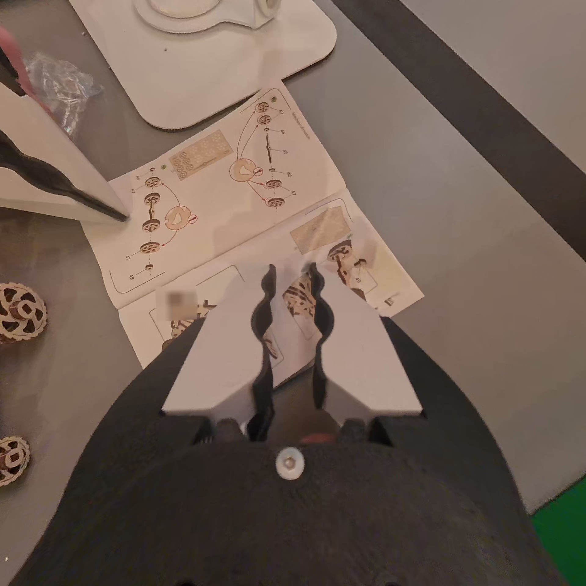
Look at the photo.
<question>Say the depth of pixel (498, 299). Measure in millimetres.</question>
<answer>Estimated at 148 mm.</answer>
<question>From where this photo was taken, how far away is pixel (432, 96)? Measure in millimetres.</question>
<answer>Looks like 184 mm.</answer>
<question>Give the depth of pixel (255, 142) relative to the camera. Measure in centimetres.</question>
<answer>About 16.7 cm from the camera.</answer>
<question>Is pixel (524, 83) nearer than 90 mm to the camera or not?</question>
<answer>no</answer>
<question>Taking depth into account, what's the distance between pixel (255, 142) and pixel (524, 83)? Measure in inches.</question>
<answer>The distance is about 8.2 in.</answer>
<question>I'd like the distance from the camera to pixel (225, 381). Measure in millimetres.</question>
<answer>70 mm.</answer>
